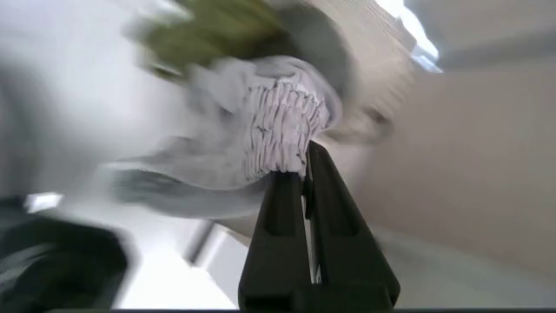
Can you tell how far pixel (407, 205) is from the camera? Report lengths in centimeters. Leave out the unit. 107.2
Can you tell how far pixel (488, 19) is from the camera? Report lengths in centimeters. Leave out the unit. 114.4
Can you tell how far pixel (36, 123) is from the camera? Report lengths in centimeters. Leave out the unit. 65.9
Can you tell how far pixel (109, 146) is from the camera? Report lengths in centimeters. Leave out the unit. 74.6
Can you tell how far pixel (373, 42) is from the camera? Report lengths in centimeters. Leave out the unit. 72.7
Can you tell how far pixel (151, 296) is from the camera? Report lengths in centimeters. Leave out the unit. 82.8
Please report the distance between the lens and pixel (422, 110). Report lengths in centimeters. Leave out the unit. 120.8
